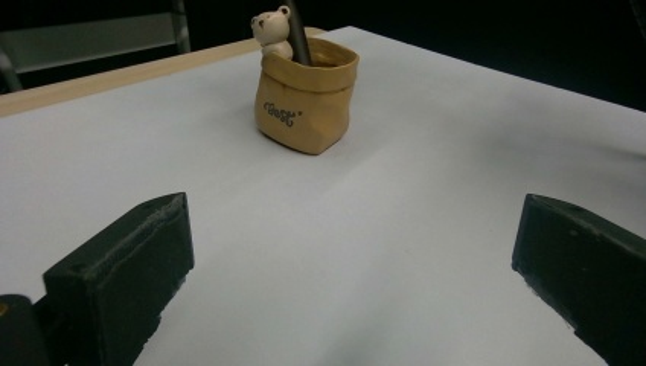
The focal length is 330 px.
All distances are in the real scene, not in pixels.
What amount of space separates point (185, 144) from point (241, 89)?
0.397 feet

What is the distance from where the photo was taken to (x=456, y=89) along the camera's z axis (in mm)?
453

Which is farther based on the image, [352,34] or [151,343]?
[352,34]

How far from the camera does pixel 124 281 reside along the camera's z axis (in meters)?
0.06

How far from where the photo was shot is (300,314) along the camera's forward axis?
0.571 feet

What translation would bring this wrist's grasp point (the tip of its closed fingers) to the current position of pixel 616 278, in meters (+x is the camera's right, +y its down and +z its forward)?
(0.044, 0.010, -0.053)

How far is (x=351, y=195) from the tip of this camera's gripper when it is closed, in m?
0.14

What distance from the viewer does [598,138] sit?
0.39 meters

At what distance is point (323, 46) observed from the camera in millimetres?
292

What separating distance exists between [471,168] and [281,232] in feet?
0.63

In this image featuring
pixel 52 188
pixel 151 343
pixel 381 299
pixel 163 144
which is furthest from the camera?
pixel 163 144

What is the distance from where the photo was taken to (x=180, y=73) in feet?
1.27

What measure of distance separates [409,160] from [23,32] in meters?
1.68

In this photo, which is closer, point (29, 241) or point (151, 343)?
point (151, 343)

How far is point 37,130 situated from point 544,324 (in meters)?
0.39

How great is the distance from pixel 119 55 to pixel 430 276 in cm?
185.3

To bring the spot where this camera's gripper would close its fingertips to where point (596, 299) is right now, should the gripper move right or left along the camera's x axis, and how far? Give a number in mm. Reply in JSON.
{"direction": "right", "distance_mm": 44}

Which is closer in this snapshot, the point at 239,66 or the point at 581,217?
the point at 581,217

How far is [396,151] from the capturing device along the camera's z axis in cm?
31.0

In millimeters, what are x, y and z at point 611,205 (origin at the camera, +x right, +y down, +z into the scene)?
(252, 19, 286)

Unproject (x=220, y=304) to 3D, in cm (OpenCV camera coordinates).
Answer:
(-5.4, 6.4, 17.3)

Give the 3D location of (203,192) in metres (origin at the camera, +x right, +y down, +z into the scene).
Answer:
(-0.086, 0.007, 0.236)

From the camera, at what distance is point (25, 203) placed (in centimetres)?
21.0

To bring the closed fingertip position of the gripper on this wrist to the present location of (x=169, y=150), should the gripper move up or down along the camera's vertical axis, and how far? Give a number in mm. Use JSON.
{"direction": "up", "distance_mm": 34}

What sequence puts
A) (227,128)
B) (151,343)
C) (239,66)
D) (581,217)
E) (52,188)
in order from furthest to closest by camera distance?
1. (239,66)
2. (227,128)
3. (52,188)
4. (151,343)
5. (581,217)

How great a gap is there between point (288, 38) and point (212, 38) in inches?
73.43

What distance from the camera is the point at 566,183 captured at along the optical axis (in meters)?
0.30
